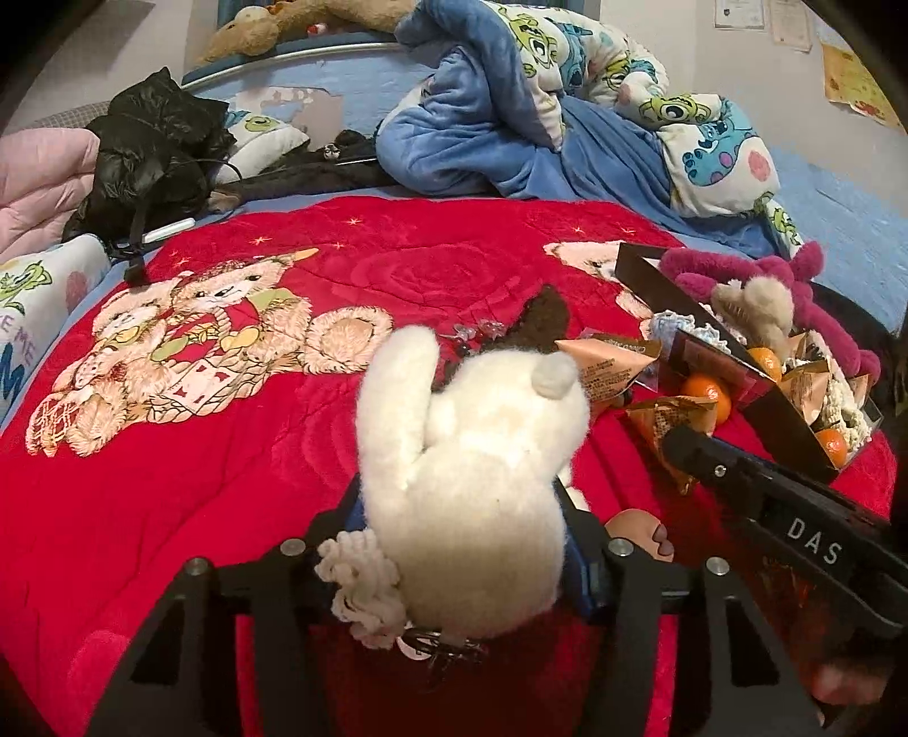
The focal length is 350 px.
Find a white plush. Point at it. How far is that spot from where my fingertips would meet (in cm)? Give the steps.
Where the fingertips would meet: at (454, 478), depth ≈ 13.1 cm
White plush: at (458, 469), depth ≈ 8.0 cm
Ahead = object depth − fingertip depth = 8.0 − 13.1 = -5.1 cm
Right of the fingertips ≈ 0.1 cm
Down from the fingertips ≈ -1.6 cm
Distance = √(ahead² + right² + down²) = √((-5.1)² + 0.1² + (-1.6)²) = 5.3 cm
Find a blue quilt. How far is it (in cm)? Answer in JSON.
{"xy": [465, 134], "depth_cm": 58.2}
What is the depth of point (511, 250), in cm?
38.1
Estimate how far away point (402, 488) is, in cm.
7.9
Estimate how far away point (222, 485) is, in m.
0.133
